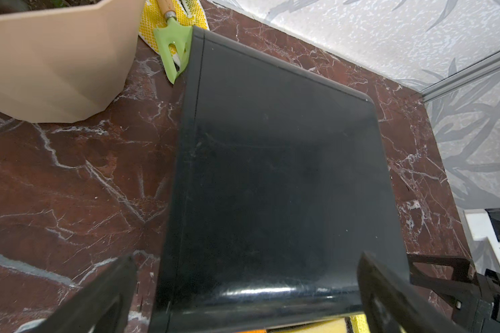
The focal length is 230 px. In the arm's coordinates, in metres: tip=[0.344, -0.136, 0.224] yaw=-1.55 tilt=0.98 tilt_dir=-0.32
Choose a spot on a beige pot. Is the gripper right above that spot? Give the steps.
Beige pot: at (42, 64)
Where the gripper would land: (222, 261)
Error right in the image ≈ -0.117 m
Error up in the image ≈ 0.110 m
Image right, in the arm's axes = (cos(yaw), sin(yaw)) = (cos(-1.55), sin(-1.55)) = (0.021, -1.000)
Image up, in the arm's axes = (-sin(yaw), cos(yaw)) = (1.000, 0.021)
Move = error right × image right + error up × image up = -0.117 × (0.021, -1.000) + 0.110 × (1.000, 0.021) = (0.108, 0.119) m
Goal = tip + move = (0.344, -0.136) + (0.108, 0.119) = (0.452, -0.017) m
Length of the move = √(0.108² + 0.119²) = 0.161 m
Lined up (within 0.02 m)? 0.161 ≥ 0.02, so no
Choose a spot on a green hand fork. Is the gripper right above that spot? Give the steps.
Green hand fork: at (174, 35)
Where the gripper would land: (222, 261)
Error right in the image ≈ -0.031 m
Error up in the image ≈ 0.290 m
Image right, in the arm's axes = (cos(yaw), sin(yaw)) = (cos(-1.55), sin(-1.55)) = (0.021, -1.000)
Image up, in the arm's axes = (-sin(yaw), cos(yaw)) = (1.000, 0.021)
Move = error right × image right + error up × image up = -0.031 × (0.021, -1.000) + 0.290 × (1.000, 0.021) = (0.289, 0.037) m
Goal = tip + move = (0.344, -0.136) + (0.289, 0.037) = (0.633, -0.099) m
Length of the move = √(0.289² + 0.037²) = 0.291 m
Lined up (within 0.02 m)? 0.291 ≥ 0.02, so no
